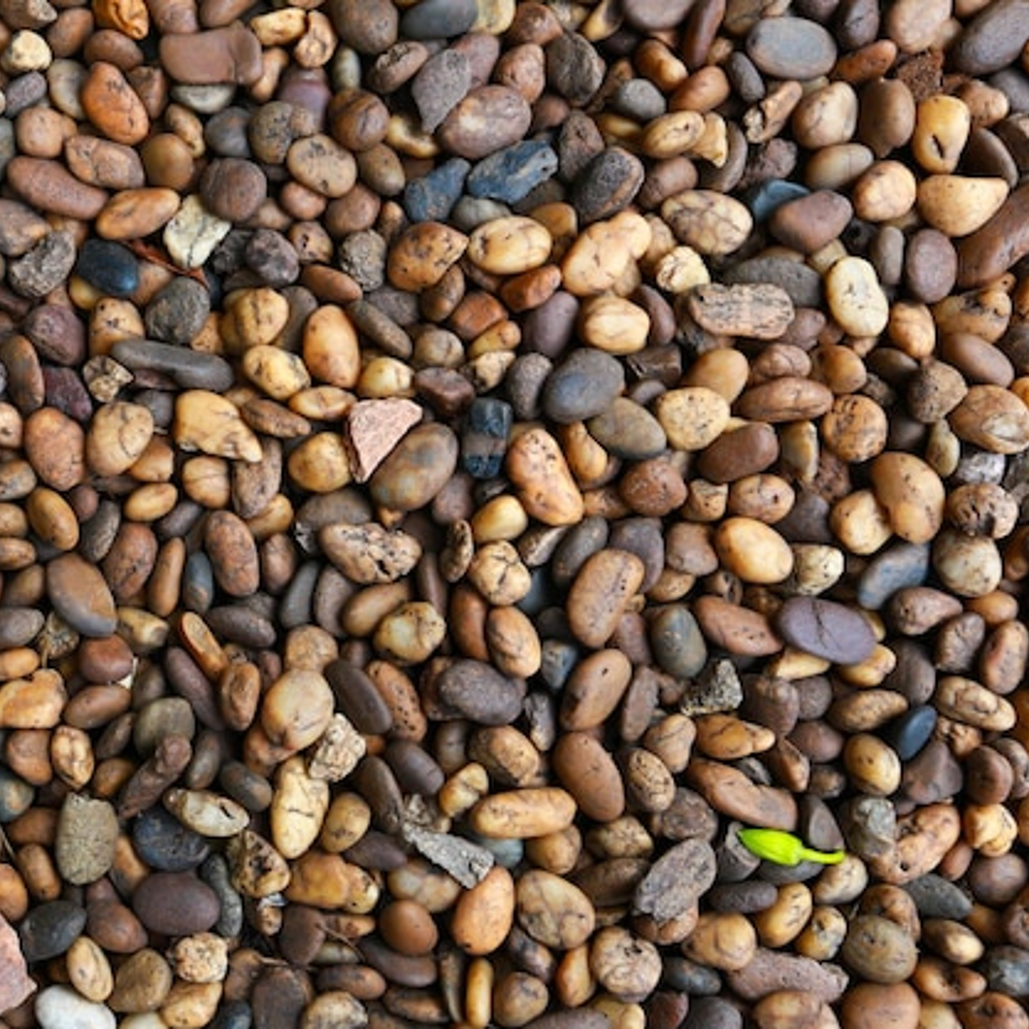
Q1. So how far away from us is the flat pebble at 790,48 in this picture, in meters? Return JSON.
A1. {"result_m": 0.497}

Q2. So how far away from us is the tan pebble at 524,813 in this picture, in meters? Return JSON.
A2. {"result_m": 0.474}

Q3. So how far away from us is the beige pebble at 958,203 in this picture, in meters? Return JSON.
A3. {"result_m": 0.492}

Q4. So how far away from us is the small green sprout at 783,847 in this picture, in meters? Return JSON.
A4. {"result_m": 0.476}

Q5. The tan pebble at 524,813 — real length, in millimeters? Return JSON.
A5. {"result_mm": 26}

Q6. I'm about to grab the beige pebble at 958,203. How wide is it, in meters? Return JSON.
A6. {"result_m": 0.015}

